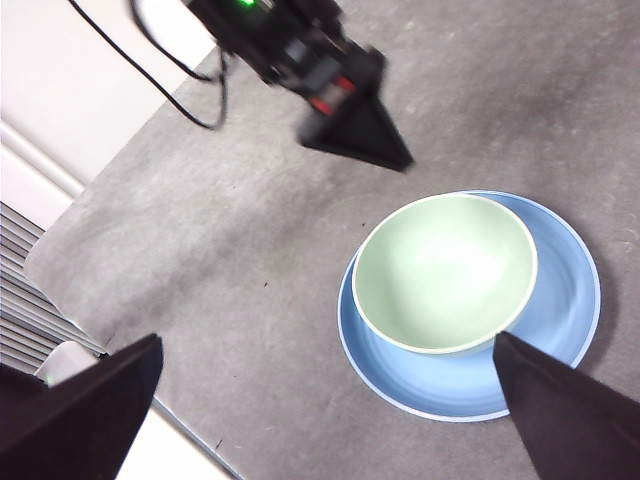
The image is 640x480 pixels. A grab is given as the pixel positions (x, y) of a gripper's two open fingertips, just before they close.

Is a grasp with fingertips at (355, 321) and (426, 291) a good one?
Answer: Yes

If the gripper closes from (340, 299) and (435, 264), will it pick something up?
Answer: Yes

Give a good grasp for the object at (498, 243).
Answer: [[344, 299], [432, 285]]

